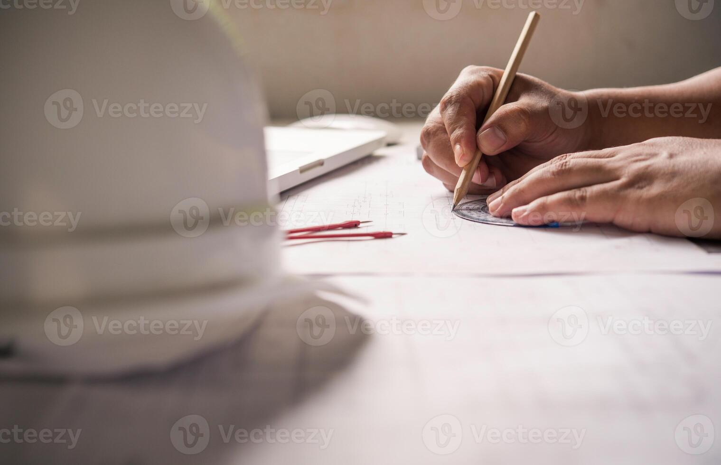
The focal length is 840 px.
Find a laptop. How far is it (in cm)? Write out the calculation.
Location: (313, 153)
Endpoints: (269, 163), (384, 137)
Span in pixels = √((384 - 269)² + (163 - 137)²) = 118 px
Real span ≈ 12.0 cm
Distance from the camera = focal length · real span / span in pixels = 840 · 12.0 / 118 = 85.4 cm
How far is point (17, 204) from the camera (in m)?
0.459
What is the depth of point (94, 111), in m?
0.457
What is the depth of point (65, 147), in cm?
45.5
